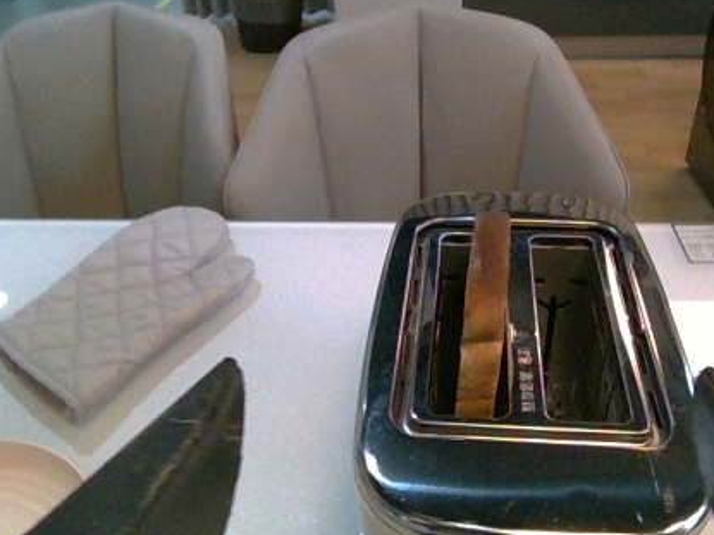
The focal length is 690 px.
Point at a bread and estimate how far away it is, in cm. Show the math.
Location: (484, 312)
Endpoints: (463, 313), (506, 316)
Size in pixels = sqrt((506 - 463)**2 + (316 - 313)**2) = 43 px
Actual size ~ 1.9 cm
Depth = focal length * actual size / size in pixels = 690 * 1.9 / 43 = 30.5 cm
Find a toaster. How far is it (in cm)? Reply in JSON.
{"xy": [529, 499], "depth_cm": 26.4}
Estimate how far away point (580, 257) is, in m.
0.417
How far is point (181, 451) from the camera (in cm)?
7.8
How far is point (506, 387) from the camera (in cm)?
32.1
